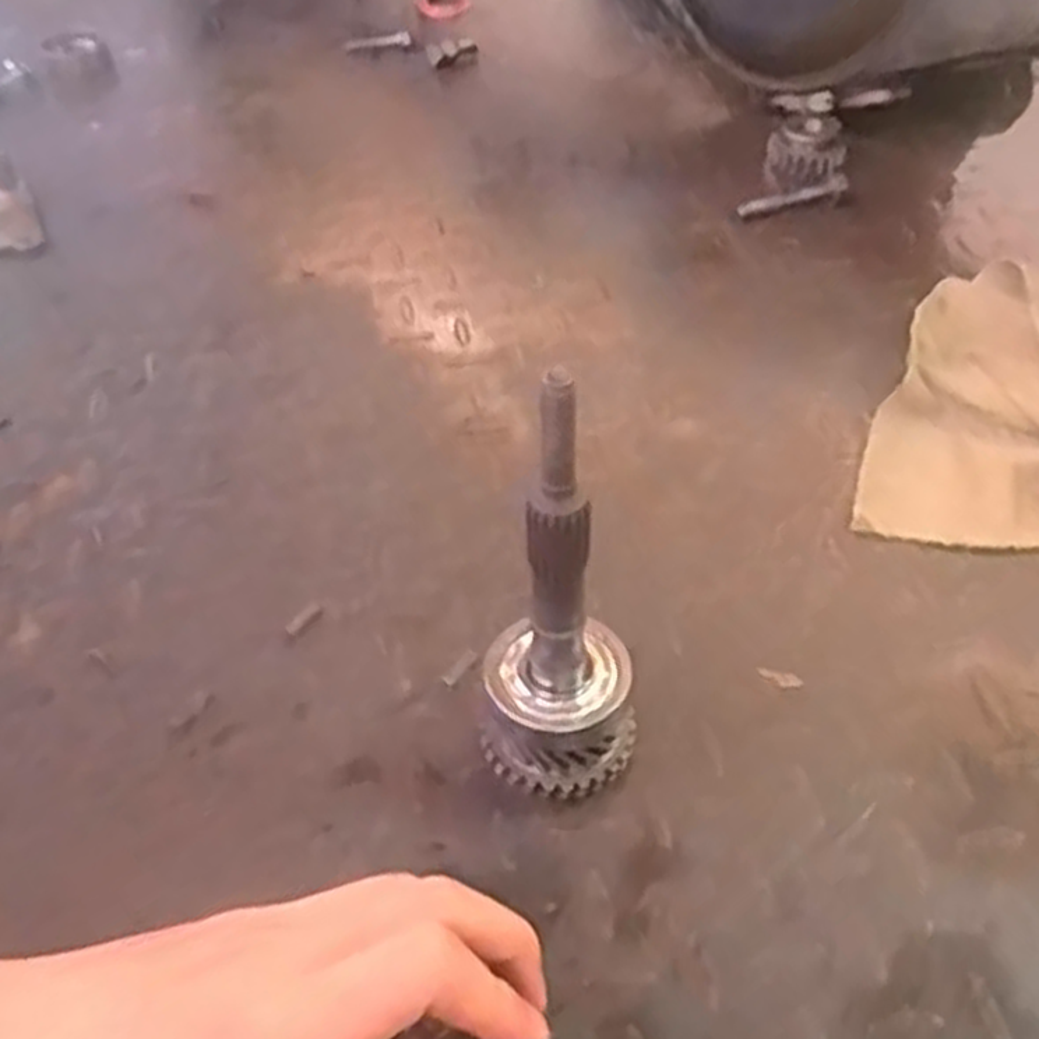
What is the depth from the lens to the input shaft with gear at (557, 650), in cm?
35.3
